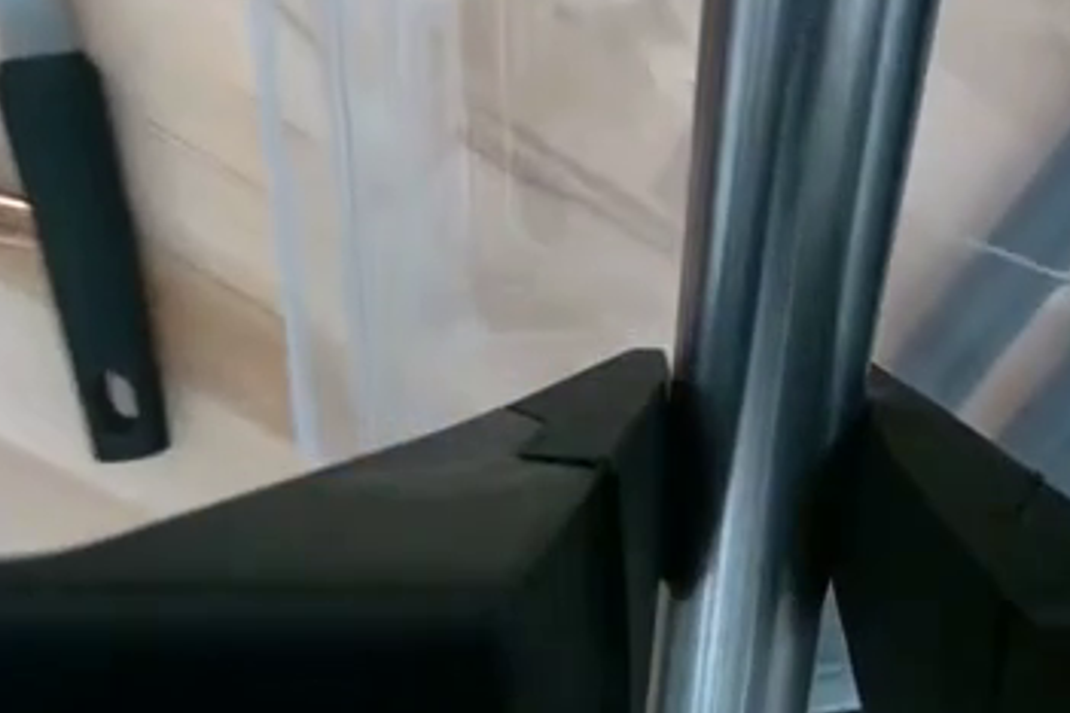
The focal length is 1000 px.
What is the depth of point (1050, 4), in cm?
32.0
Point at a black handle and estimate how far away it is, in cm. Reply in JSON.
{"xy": [59, 135], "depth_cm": 26.7}
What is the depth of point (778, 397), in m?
0.088
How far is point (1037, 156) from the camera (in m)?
0.333
